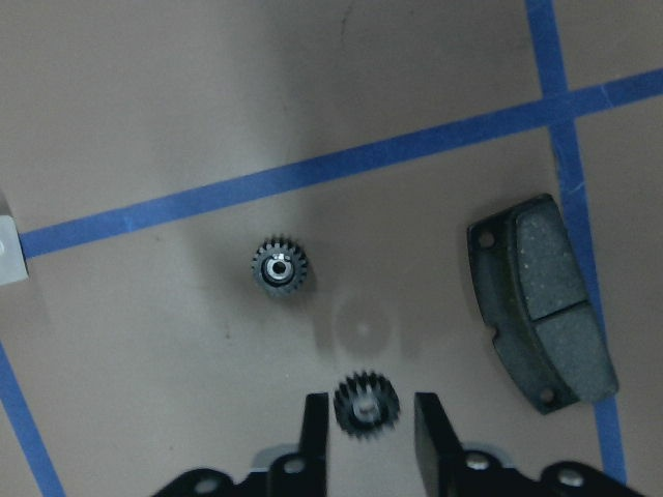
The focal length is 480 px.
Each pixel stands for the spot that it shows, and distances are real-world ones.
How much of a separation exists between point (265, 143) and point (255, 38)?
1.47 inches

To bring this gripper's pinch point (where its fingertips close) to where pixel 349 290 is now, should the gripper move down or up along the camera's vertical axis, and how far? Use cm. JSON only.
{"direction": "up", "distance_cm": 4.1}

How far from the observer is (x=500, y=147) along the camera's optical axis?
18.5cm

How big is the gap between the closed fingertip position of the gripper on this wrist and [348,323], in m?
0.047

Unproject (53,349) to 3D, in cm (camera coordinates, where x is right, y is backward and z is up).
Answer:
(-11.5, -19.6, -4.0)

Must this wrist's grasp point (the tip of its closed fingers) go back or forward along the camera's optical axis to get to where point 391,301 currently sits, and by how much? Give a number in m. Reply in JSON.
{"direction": "forward", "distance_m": 0.036}

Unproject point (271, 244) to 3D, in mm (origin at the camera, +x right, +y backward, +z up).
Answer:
(-24, -185, 2)

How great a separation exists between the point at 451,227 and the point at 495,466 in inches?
3.90

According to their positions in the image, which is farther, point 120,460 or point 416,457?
point 120,460

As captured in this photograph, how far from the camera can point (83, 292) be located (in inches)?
7.54

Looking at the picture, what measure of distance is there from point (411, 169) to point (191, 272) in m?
0.096

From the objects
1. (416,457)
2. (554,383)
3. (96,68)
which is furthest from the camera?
(554,383)

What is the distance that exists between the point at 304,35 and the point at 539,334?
0.146 metres

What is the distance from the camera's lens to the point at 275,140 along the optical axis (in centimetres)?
18.2

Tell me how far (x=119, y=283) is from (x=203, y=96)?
80mm

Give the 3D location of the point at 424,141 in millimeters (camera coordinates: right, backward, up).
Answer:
(34, -184, 42)

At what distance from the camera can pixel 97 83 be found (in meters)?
0.177

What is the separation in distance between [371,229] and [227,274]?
6.0cm

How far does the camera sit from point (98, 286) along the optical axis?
0.627ft

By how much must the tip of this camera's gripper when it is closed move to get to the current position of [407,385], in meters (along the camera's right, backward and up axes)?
(0.019, -0.043, 0.000)

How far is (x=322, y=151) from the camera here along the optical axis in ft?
0.603

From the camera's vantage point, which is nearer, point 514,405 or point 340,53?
point 340,53

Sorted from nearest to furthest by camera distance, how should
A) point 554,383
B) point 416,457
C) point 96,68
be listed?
point 416,457, point 96,68, point 554,383

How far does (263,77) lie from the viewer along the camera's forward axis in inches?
7.00

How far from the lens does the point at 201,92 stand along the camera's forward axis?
178 mm

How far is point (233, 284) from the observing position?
0.632 feet

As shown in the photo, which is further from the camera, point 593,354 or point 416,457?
point 593,354
